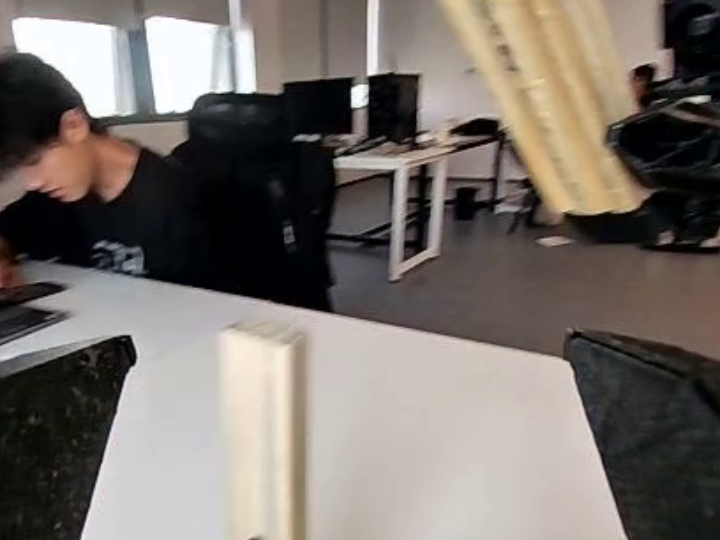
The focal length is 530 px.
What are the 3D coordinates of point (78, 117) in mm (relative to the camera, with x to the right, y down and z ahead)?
(-470, -254, 893)

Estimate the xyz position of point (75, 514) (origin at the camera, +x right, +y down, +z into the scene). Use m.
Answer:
(-0.041, 0.036, 0.073)

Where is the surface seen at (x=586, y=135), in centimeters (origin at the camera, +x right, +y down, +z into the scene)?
(9.7, -5.7, 24.1)

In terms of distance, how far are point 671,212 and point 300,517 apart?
0.222 metres

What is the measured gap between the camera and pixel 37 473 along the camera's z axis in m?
0.065

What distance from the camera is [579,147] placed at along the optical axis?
9.54 inches

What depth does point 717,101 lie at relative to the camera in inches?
10.93

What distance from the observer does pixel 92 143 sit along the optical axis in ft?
3.028

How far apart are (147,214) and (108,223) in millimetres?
73

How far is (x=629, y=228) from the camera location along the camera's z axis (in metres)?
0.267

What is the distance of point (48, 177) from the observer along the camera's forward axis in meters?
0.879

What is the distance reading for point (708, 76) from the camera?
0.955 feet

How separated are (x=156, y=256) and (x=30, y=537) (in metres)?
0.994

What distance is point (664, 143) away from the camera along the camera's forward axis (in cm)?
25.9

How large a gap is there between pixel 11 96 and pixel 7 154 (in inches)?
3.52

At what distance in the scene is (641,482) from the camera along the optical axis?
7.5cm
